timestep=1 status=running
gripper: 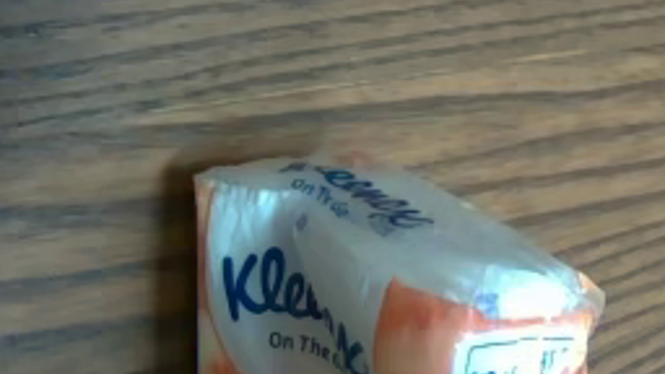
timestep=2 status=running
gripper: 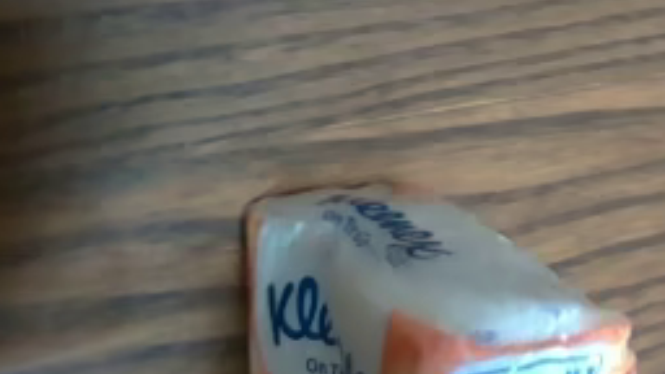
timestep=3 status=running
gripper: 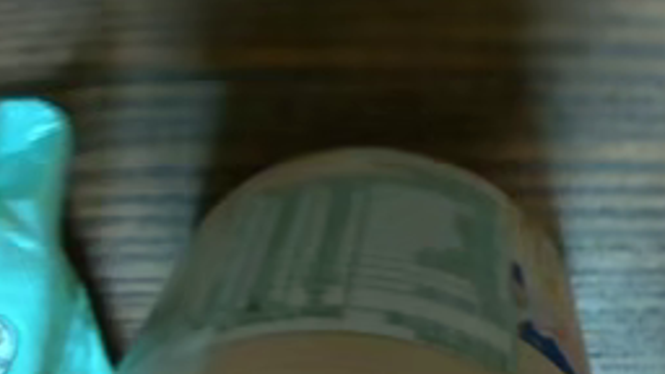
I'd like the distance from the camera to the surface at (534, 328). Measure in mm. Approximately 96 millimeters.
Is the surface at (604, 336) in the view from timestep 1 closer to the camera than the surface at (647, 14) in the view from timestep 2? Nope.
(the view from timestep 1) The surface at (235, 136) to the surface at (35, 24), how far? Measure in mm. Approximately 32 millimeters.
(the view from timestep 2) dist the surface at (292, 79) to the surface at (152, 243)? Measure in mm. Approximately 29 millimeters.
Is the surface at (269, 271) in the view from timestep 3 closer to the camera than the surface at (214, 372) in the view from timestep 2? Yep.
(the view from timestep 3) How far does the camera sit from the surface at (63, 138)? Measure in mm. Approximately 117 millimeters.
